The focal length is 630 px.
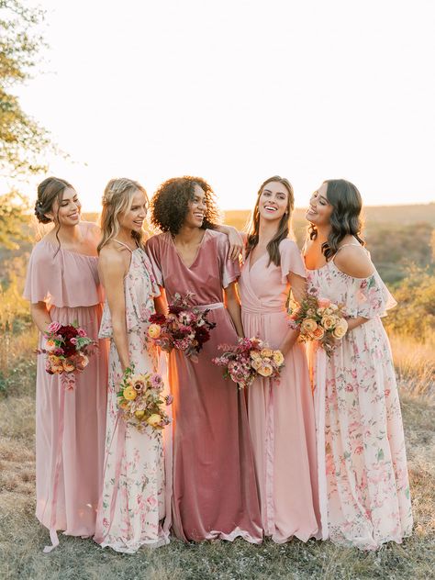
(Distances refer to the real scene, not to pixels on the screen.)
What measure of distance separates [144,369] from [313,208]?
64.4 inches

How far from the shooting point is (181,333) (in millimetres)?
3965

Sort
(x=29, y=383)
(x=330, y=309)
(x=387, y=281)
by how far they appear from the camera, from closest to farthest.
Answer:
(x=330, y=309) → (x=29, y=383) → (x=387, y=281)

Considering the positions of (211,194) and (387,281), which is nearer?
(211,194)

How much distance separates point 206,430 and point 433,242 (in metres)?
9.34

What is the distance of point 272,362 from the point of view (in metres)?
4.14

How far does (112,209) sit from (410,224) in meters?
32.2

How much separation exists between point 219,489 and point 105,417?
0.98 metres

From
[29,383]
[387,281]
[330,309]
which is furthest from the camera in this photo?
[387,281]

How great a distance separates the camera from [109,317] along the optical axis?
13.9 feet

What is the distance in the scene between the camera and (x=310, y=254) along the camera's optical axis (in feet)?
15.1

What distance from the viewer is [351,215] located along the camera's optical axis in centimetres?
432

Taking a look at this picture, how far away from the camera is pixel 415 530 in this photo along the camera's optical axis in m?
4.60

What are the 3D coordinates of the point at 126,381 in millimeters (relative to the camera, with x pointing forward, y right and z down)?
(3973, -578, 578)

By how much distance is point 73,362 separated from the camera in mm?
4156

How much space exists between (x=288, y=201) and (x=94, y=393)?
1974 millimetres

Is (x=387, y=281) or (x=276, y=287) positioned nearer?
(x=276, y=287)

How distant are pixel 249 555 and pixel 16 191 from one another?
695 centimetres

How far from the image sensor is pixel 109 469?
14.1 feet

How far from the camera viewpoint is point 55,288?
439 centimetres

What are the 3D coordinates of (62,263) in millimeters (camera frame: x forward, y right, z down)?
(4406, -1086, -184)

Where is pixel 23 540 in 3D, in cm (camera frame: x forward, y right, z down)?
(453, -140, 181)

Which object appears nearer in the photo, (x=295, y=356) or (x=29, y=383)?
(x=295, y=356)
